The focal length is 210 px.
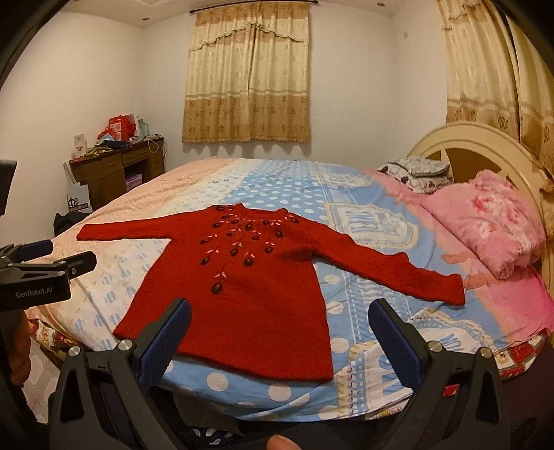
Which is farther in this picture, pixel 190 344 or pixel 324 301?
pixel 324 301

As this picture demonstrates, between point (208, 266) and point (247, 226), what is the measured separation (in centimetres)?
19.3

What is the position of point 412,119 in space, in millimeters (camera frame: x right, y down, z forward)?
(1277, -1134, 1507)

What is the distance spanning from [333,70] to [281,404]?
2710 millimetres

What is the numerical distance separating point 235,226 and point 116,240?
0.368 metres

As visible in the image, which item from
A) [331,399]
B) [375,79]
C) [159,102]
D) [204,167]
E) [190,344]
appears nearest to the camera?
[331,399]

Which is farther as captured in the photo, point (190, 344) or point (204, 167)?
point (204, 167)

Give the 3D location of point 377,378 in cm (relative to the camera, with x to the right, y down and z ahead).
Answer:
(14.9, 21.2, 24.4)

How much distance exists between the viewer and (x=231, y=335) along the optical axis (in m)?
0.297

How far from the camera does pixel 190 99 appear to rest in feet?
6.579

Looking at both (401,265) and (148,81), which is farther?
(148,81)

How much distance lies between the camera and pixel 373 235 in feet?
1.894

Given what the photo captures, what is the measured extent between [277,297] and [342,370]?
16.6 cm

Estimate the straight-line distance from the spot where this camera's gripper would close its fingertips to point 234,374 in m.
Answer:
0.212

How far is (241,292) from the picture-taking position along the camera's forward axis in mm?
366

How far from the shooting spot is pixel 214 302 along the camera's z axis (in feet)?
1.129

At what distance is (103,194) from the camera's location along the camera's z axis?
1.470 m

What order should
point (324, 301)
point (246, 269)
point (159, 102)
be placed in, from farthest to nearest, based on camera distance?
point (159, 102) → point (246, 269) → point (324, 301)

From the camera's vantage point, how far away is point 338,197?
847mm

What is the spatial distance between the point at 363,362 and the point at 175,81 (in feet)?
10.163

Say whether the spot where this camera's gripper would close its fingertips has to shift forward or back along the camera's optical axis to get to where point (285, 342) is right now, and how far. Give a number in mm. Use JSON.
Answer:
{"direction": "forward", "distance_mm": 163}

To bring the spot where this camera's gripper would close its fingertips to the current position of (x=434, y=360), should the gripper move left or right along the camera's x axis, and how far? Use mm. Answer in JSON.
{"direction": "right", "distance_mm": 58}

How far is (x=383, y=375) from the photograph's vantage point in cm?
24.5

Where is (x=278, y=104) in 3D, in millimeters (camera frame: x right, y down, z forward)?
(-7, -1483, 2016)

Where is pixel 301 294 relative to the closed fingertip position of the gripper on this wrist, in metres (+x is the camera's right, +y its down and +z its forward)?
(0.040, 0.063, 0.242)

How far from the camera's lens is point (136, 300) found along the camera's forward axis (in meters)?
0.326

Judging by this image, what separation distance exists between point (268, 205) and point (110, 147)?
1.883m
